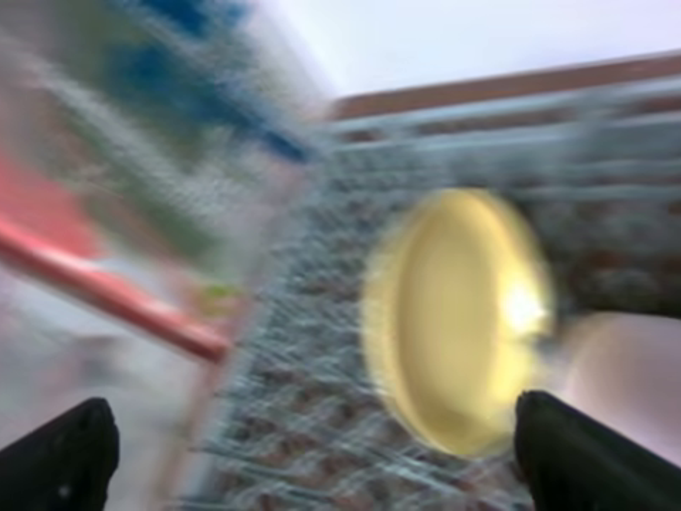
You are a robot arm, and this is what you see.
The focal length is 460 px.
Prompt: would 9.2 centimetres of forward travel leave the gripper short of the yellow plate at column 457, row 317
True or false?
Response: True.

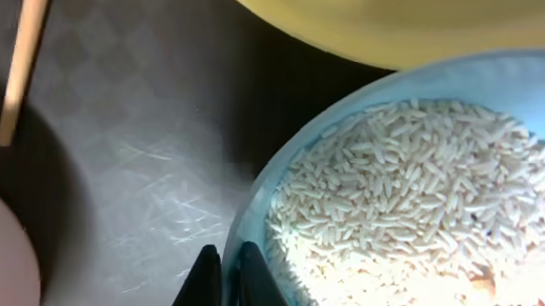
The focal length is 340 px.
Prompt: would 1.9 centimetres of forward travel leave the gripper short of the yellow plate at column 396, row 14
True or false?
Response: True.

